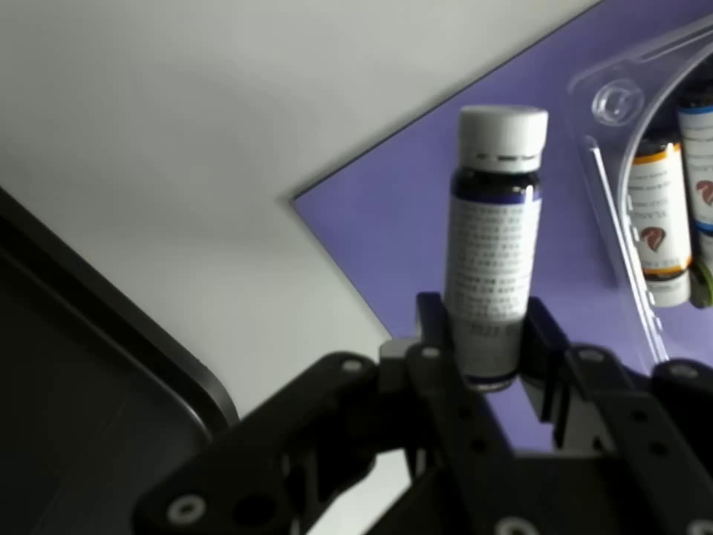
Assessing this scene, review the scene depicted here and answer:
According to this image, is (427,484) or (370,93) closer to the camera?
(427,484)

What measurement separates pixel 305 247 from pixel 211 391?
0.321ft

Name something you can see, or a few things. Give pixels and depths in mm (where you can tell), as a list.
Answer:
- clear plastic tray (617, 102)
- white-capped bottle (495, 244): 147 mm
- purple mat (387, 222): 253 mm

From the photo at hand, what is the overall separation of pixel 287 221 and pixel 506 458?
0.614 feet

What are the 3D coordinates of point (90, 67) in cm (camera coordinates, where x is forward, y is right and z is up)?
(22.6, -10.7, 8.1)

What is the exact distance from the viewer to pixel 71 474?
0.23 meters

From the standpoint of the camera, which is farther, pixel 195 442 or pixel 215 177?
pixel 195 442

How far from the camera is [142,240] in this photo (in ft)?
0.86

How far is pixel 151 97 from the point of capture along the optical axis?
0.23 metres

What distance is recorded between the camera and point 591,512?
0.08m

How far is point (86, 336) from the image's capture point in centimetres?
26.7

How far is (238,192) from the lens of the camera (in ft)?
0.82

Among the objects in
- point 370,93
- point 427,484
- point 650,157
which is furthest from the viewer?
point 370,93

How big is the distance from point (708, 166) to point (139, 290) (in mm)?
259

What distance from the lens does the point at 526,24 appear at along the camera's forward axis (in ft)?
0.69

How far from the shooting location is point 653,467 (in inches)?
3.22

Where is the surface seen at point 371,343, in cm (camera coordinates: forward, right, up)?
(28.6, 0.8, -4.0)

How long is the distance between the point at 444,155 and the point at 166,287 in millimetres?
150
